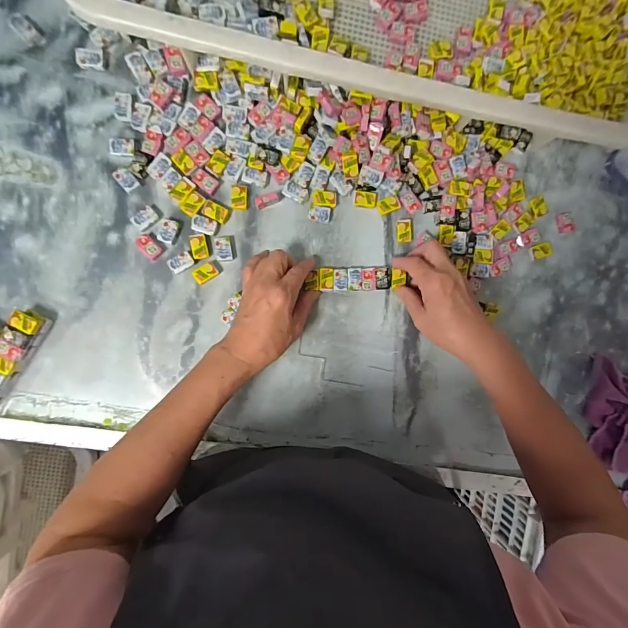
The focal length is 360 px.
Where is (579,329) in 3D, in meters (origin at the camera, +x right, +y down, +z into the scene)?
(0.351, 0.022, 0.447)

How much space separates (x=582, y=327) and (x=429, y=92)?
1.137ft

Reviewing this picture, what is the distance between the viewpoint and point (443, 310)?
0.36 metres

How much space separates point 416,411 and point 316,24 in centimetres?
44.3

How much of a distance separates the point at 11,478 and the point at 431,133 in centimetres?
66.0

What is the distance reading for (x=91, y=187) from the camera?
17.66 inches

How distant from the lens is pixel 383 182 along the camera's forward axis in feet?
1.47

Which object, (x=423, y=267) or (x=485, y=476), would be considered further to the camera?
(x=485, y=476)

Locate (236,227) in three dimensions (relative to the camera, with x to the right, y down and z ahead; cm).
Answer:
(-8.6, -9.7, 44.8)

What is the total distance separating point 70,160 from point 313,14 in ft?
1.00

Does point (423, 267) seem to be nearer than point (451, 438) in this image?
Yes

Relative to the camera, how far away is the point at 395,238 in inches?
17.74

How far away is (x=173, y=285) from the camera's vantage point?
445mm

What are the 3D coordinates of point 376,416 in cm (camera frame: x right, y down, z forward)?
(8.2, 13.2, 44.1)

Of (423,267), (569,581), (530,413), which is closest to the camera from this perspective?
(569,581)

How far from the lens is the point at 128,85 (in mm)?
456

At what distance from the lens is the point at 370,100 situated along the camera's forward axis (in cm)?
43.2

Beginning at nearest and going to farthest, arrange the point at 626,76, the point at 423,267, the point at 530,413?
the point at 530,413 < the point at 423,267 < the point at 626,76

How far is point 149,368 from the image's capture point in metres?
0.44

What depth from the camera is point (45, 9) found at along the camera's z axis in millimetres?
453

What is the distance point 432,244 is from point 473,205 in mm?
96

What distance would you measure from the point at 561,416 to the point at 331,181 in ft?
1.18
